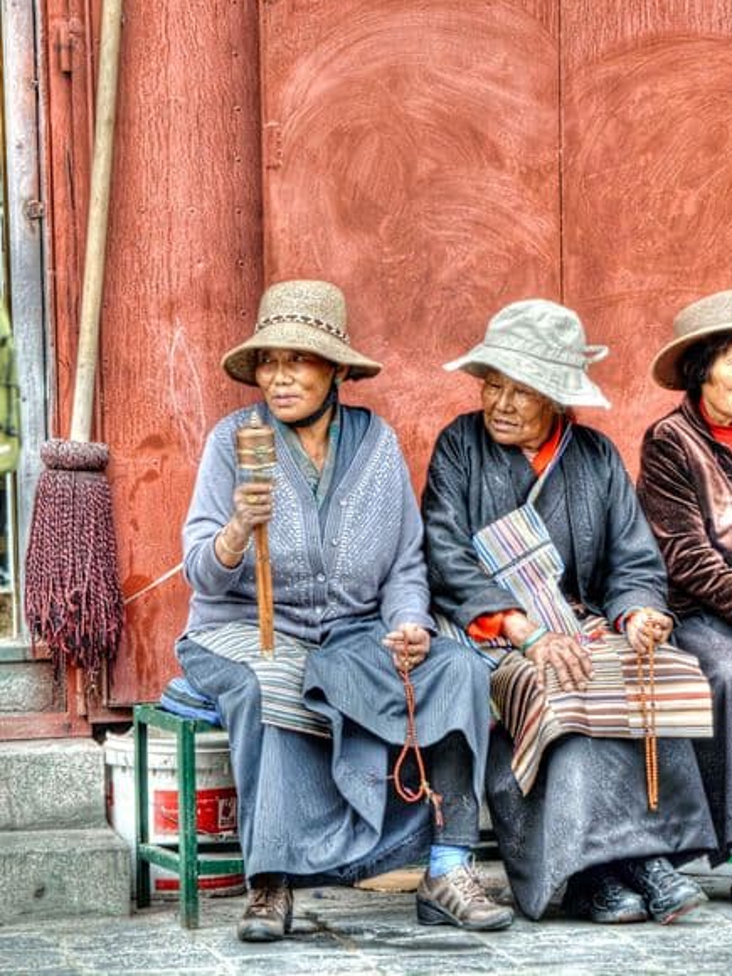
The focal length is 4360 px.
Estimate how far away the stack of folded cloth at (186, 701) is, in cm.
1118.8
